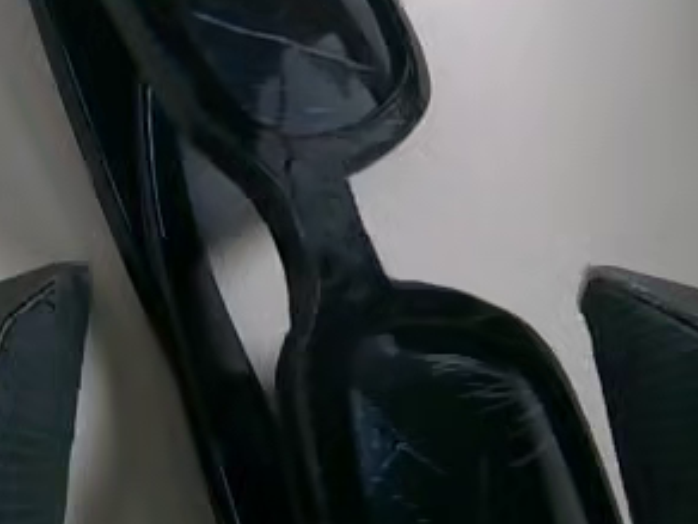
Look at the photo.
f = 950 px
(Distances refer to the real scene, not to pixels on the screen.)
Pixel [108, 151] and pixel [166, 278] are 0.6 in apart.
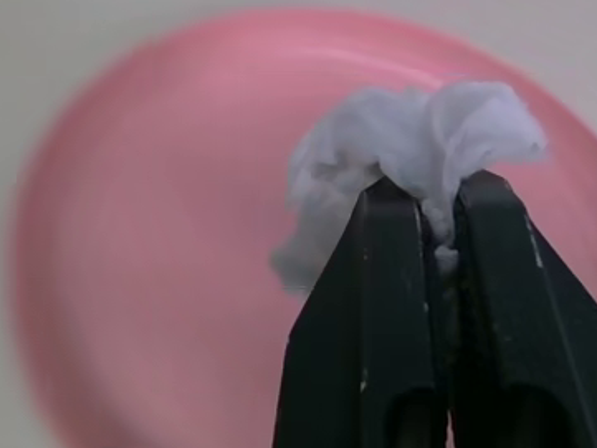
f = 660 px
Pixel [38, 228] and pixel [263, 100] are 3.7 in apart.
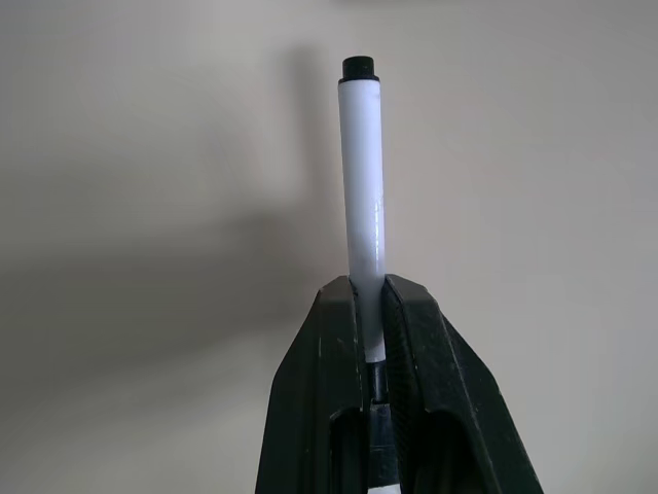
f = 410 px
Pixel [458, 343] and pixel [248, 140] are 2.8 in apart.
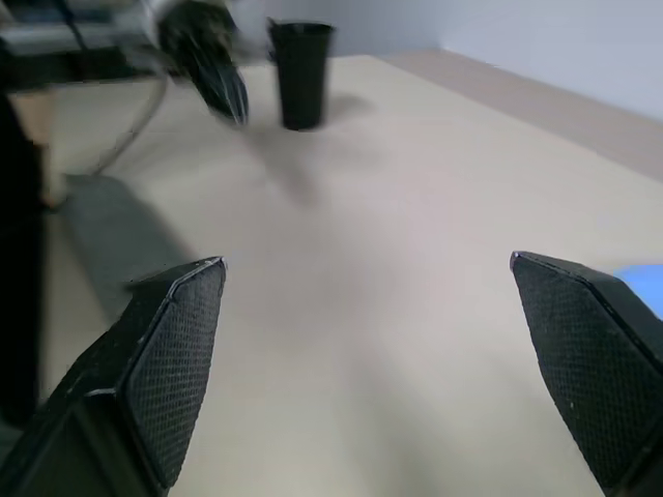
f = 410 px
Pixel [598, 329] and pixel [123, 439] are 3.0 in apart.
